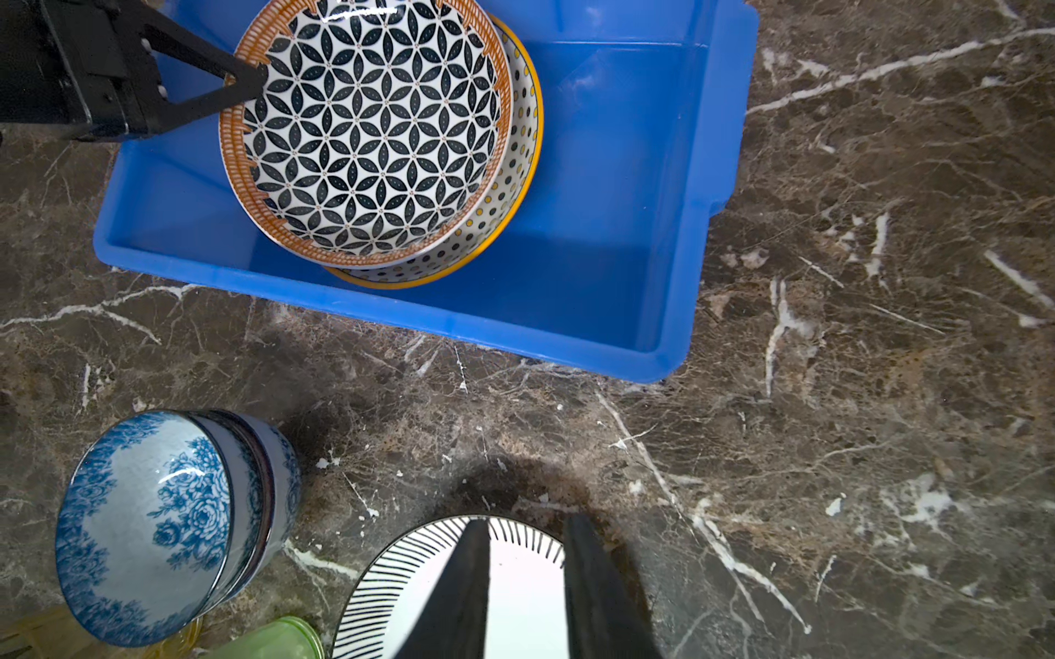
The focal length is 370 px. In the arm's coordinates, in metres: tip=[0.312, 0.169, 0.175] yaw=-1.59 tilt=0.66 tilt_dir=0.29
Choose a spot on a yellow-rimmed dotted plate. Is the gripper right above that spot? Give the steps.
Yellow-rimmed dotted plate: at (514, 188)
Spot straight below the gripper: (579, 444)
Gap right in the image ~ -0.033 m
Gap up in the image ~ 0.154 m
Image right, in the arm's axes = (cos(yaw), sin(yaw)) = (cos(-1.59), sin(-1.59)) = (-0.019, -1.000)
Image up, in the arm's axes = (-sin(yaw), cos(yaw)) = (1.000, -0.019)
Move = gap right * image right + gap up * image up = -0.033 * (-0.019, -1.000) + 0.154 * (1.000, -0.019) = (0.155, 0.030) m
Target = tip + move = (0.312, 0.169) + (0.155, 0.030) = (0.467, 0.199) m
Length of the move = sqrt(0.155**2 + 0.030**2) = 0.158 m
Lined up (within 0.02 m)? 0.158 >= 0.02, so no
